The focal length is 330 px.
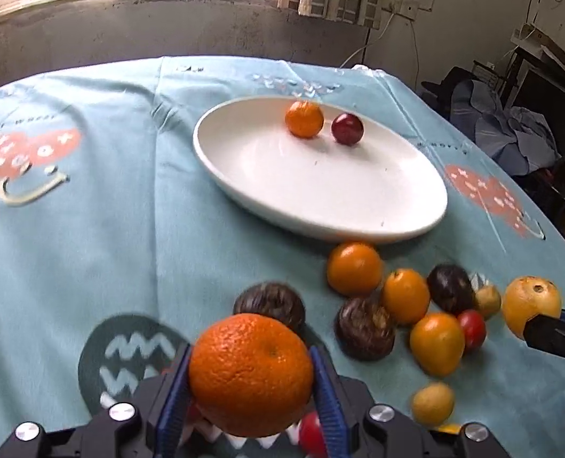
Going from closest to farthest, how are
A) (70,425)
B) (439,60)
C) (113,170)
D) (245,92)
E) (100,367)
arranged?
(70,425), (100,367), (113,170), (245,92), (439,60)

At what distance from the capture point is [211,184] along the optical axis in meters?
0.28

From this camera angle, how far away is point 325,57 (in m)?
1.11

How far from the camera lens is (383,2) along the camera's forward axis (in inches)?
39.21

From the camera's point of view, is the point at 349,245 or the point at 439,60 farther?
the point at 439,60

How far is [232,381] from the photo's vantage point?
88 millimetres

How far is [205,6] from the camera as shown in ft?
2.84

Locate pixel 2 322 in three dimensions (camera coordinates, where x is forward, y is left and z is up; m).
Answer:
(0.141, 0.172, -0.053)

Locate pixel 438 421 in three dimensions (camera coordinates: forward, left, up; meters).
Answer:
(0.153, -0.096, -0.109)

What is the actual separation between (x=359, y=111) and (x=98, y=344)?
44.5 cm

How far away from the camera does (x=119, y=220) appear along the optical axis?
0.23m

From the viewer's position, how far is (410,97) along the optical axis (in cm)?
59.8

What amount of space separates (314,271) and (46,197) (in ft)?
0.76

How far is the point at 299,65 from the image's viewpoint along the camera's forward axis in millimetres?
629

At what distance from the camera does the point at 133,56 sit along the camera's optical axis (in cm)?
89.5

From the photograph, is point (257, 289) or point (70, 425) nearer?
point (70, 425)

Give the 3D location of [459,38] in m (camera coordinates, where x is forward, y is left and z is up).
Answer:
(1.131, -0.804, 0.874)

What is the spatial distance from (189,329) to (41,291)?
10.4 centimetres

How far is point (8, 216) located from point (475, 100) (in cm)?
134.4

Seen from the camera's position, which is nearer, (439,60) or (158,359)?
(158,359)

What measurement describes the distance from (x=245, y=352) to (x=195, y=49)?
111.3 cm

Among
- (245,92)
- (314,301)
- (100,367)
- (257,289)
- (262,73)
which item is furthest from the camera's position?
(262,73)

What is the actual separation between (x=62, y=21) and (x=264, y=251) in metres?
1.07
